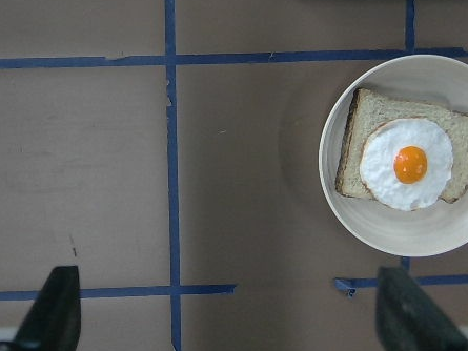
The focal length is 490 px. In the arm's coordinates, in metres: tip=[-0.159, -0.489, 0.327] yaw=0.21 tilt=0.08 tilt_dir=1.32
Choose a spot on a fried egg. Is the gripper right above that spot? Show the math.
Fried egg: at (407, 155)
Where the gripper would land: (191, 146)
Error right in the image ≈ 0.206 m
Error up in the image ≈ -0.009 m
Image right, in the arm's axes = (cos(yaw), sin(yaw)) = (cos(0.21), sin(0.21)) = (0.978, 0.208)
Image up, in the arm's axes = (-sin(yaw), cos(yaw)) = (-0.208, 0.978)
Move = error right · image right + error up · image up = 0.206 · (0.978, 0.208) + (-0.009) · (-0.208, 0.978) = (0.203, 0.034) m
Goal = tip + move = (-0.159, -0.489) + (0.203, 0.034) = (0.044, -0.455) m
Distance to move = √(0.203² + 0.034²) = 0.206 m
Lined up (within 0.02 m)? 0.206 ≥ 0.02, so no
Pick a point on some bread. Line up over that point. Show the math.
Bread: at (371, 109)
Where the gripper would land: (191, 146)
Error right in the image ≈ 0.175 m
Error up in the image ≈ 0.034 m
Image right, in the arm's axes = (cos(yaw), sin(yaw)) = (cos(0.21), sin(0.21)) = (0.978, 0.208)
Image up, in the arm's axes = (-sin(yaw), cos(yaw)) = (-0.208, 0.978)
Move = error right · image right + error up · image up = 0.175 · (0.978, 0.208) + 0.034 · (-0.208, 0.978) = (0.164, 0.070) m
Goal = tip + move = (-0.159, -0.489) + (0.164, 0.070) = (0.005, -0.419) m
Distance to move = √(0.164² + 0.070²) = 0.178 m
Lined up before the move (within 0.02 m)? 0.178 ≥ 0.02, so no
